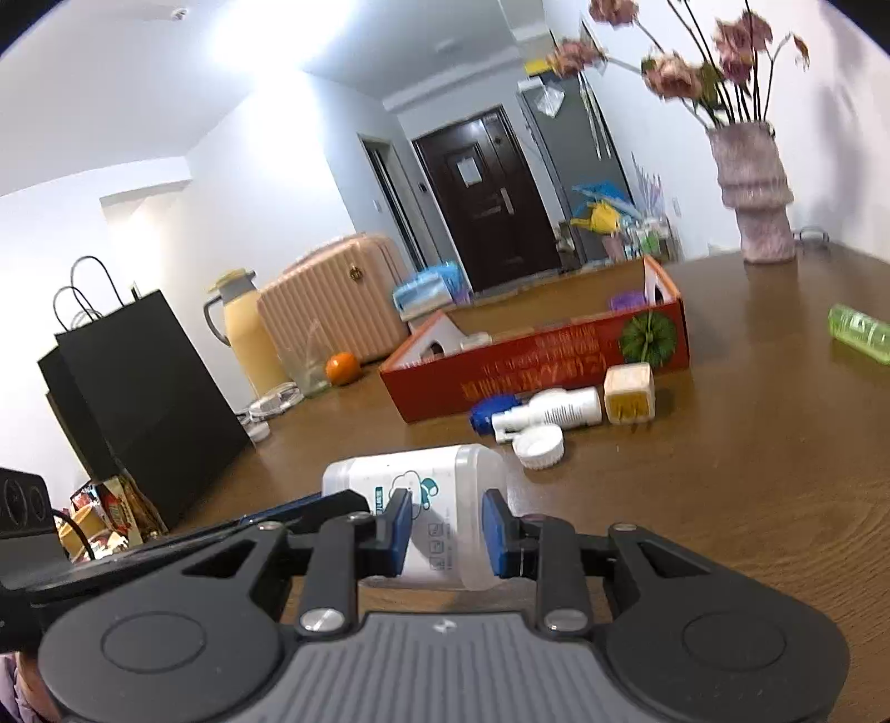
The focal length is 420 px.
**teleop here, will the white cap seen at x=538, y=445 fit between the pads at 20mm open? Answer yes or no.**
no

**How far do you reckon the beige cube jar seen at x=628, y=392 is from the white spray bottle seen at x=550, y=413?**
About 69mm.

**How far away does the white spray bottle seen at x=550, y=413 sit from the point where this was shot?**
Estimated at 341mm.

**Can you see whether the white cap seen at x=538, y=445 or the yellow thermos seen at x=247, y=328 is farther from the camera?**
I think the yellow thermos.

**Looking at this photo, what's the depth of the beige cube jar seen at x=628, y=392?**
The beige cube jar seen at x=628, y=392 sits about 304mm away.

